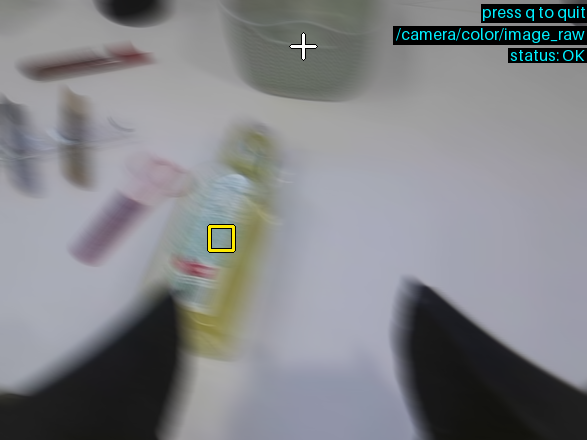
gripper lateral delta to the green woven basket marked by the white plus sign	0.019m right
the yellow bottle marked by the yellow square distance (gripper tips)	0.202m
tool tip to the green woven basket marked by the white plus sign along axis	0.361m
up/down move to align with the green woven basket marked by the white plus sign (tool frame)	0.030m up
